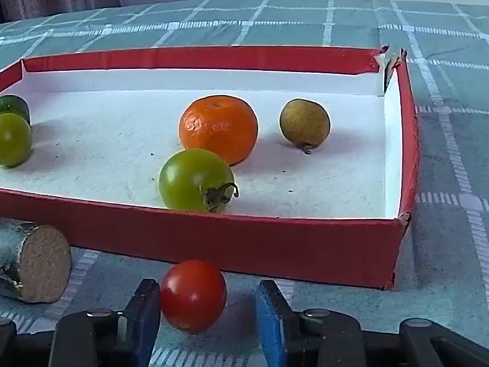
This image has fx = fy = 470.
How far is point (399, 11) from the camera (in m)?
0.535
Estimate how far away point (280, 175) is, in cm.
25.1
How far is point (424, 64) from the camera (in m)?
0.373
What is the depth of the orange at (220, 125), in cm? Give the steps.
True span ≈ 4.4 cm
Edge pixels: (183, 112), (256, 139)
Span in the image = sqrt((256 - 183)^2 + (139 - 112)^2) = 78 px
Depth = focal length * true span / span in the image = 470 * 4.4 / 78 = 26.5 cm
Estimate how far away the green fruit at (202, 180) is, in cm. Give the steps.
True span ≈ 3.5 cm
Edge pixels: (159, 180), (234, 180)
Span in the image = 234 - 159 = 75 px
Depth = focal length * true span / span in the image = 470 * 3.5 / 75 = 21.9 cm
